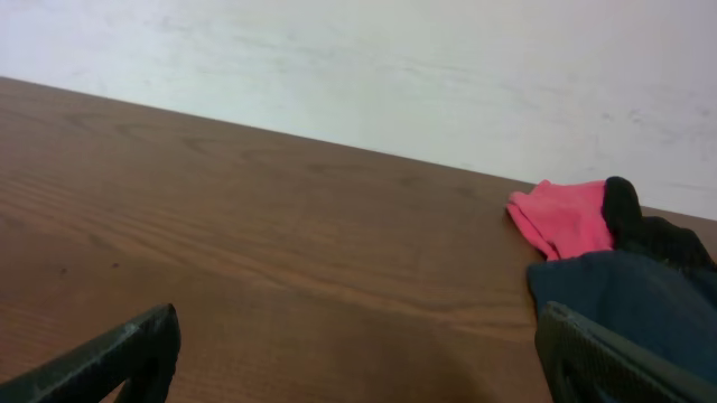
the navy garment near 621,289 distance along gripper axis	7.4 in
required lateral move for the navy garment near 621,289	Right
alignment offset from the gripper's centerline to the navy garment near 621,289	Right by 9.3 in, down by 5.3 in
